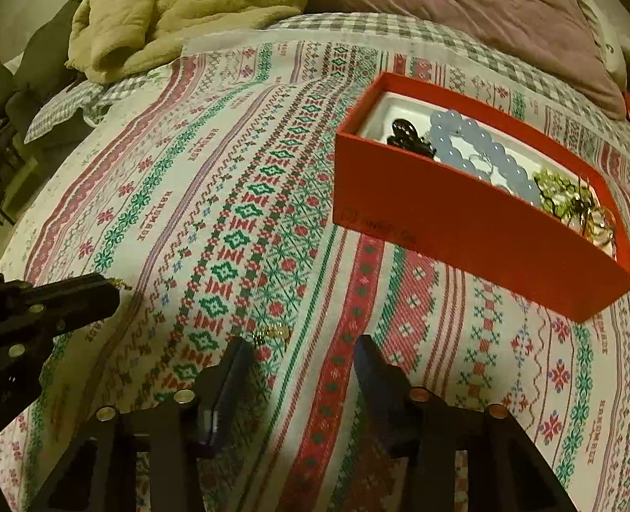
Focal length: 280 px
Which one's nearer, pixel x=172, y=197 or pixel x=378, y=300? Format: JSON

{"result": "pixel x=378, y=300"}

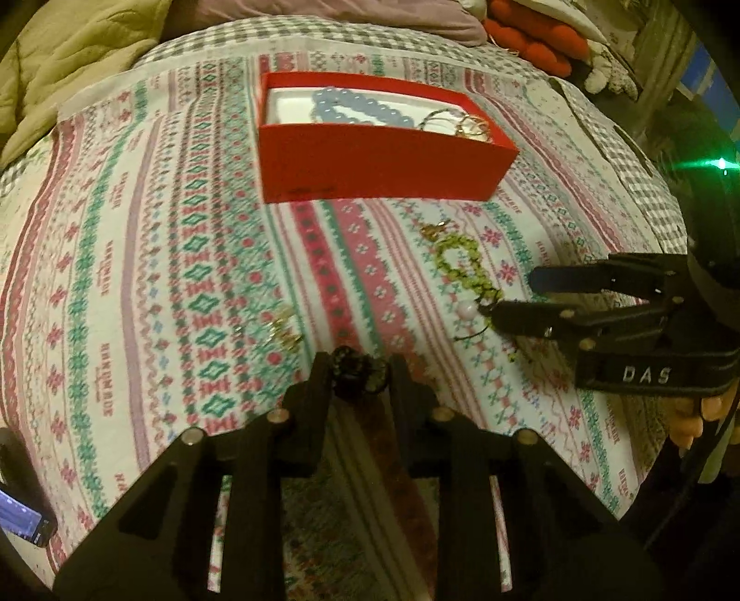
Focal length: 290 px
Which one's nearer, pixel x=529, y=287 or pixel x=172, y=253? Format: JSON

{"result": "pixel x=172, y=253"}

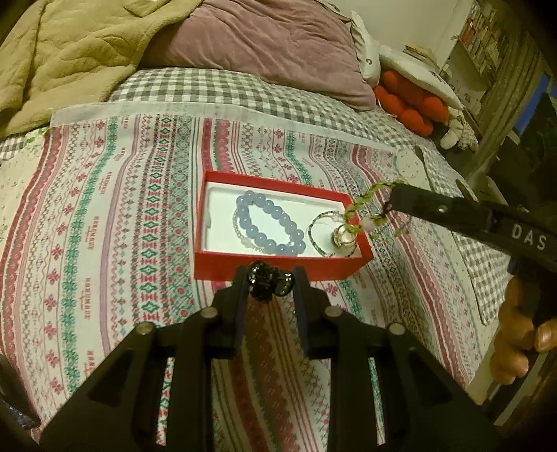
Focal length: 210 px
Which one's nearer, pixel x=277, y=122 or pixel x=288, y=366? Format: JSON

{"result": "pixel x=288, y=366"}

